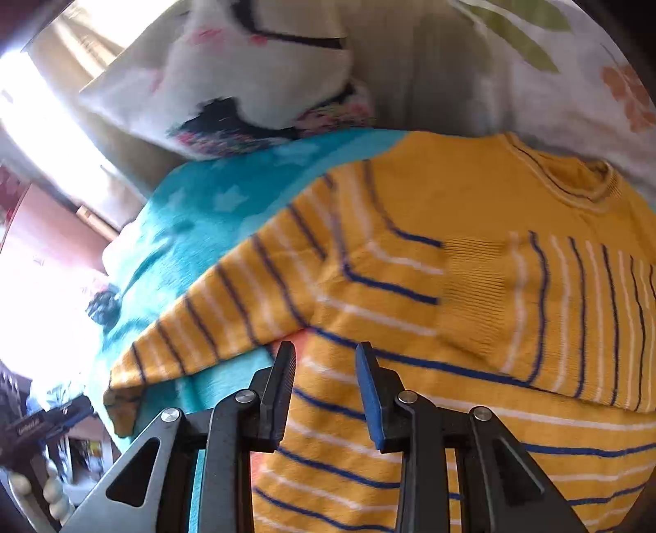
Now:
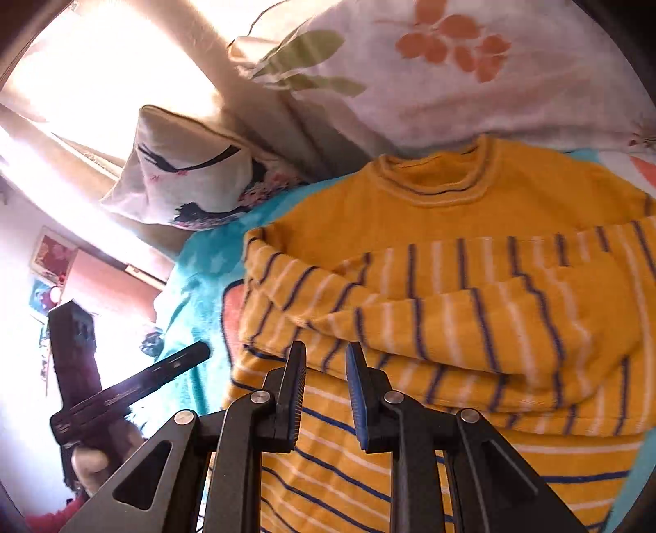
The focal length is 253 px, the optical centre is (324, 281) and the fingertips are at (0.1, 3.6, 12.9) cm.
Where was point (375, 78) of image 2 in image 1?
[570, 73]
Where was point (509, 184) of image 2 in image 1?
[621, 213]
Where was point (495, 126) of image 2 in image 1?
[615, 161]
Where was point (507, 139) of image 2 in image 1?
[622, 176]
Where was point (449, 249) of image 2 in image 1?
[598, 253]
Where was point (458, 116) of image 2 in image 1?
[598, 140]
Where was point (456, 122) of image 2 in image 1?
[593, 143]
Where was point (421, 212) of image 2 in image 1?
[563, 206]
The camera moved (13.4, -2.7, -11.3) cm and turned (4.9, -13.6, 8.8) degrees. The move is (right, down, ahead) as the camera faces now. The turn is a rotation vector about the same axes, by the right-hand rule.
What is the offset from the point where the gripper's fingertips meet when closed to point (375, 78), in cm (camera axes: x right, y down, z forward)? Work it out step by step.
Match in image 1: (570, 73)
Lens distortion: too large to triangulate
Estimated depth ≈ 14.3 cm
Right of the camera ≈ 3.9 cm
Down from the camera ≈ -15.5 cm
Offset = (right, down, depth) − fingertips = (3.9, -15.5, 14.3) − (0.1, 3.6, 12.9) = (3.8, -19.1, 1.4) cm
Is that point where the fingertips would close? no
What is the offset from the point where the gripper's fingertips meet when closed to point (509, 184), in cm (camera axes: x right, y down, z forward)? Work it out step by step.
Match in image 1: (621, 213)
Lens distortion: too large to triangulate
Estimated depth ≈ 15.5 cm
Right of the camera ≈ 15.3 cm
Down from the camera ≈ -8.0 cm
Offset = (right, down, depth) − fingertips = (15.3, -8.0, 15.5) − (0.1, 3.6, 12.9) = (15.2, -11.6, 2.6) cm
Is that point where the fingertips would close? no
